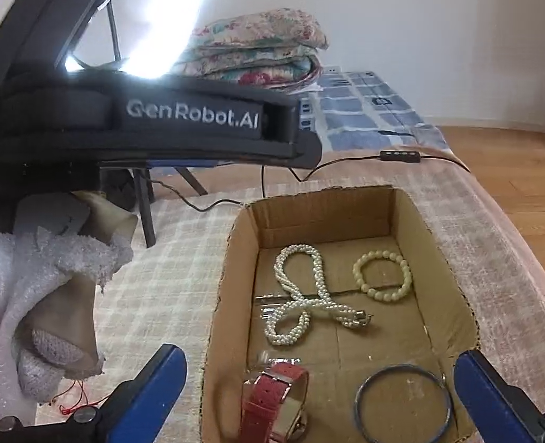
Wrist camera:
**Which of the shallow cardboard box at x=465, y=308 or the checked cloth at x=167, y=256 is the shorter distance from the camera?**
The shallow cardboard box.

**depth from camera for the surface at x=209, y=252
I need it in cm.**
Around 39.0 centimeters.

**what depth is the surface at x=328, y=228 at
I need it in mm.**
Around 348 millimeters.

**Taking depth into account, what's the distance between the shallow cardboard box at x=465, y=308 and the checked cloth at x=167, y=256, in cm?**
Around 33.9 centimeters.

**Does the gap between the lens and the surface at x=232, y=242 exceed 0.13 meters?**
Yes.

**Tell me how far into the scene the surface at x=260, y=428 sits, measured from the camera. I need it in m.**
Around 0.156 meters.

